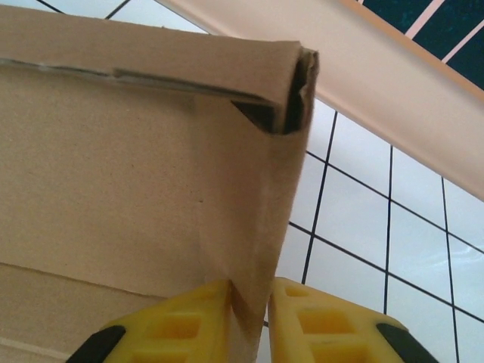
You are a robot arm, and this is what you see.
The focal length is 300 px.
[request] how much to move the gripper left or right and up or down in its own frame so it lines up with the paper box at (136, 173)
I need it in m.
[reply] 0.041 meters left and 0.027 meters up
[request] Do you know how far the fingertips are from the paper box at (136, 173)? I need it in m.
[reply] 0.059 meters
